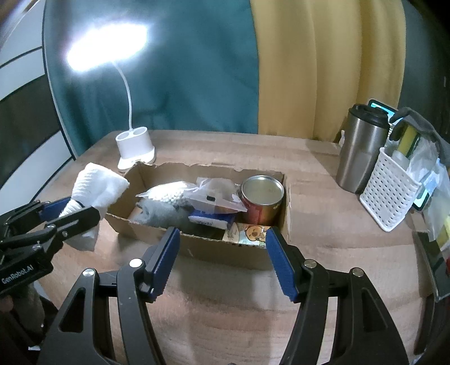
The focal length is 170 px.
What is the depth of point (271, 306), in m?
0.16
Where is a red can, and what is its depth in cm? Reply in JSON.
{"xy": [261, 202], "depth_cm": 20.2}
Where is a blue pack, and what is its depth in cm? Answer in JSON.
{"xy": [211, 220], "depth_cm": 21.5}
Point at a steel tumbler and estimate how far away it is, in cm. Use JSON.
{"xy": [362, 148], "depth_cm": 22.4}
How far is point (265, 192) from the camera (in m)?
0.21
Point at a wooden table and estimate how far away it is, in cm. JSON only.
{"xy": [225, 308], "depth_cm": 16.5}
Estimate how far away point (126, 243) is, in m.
0.24
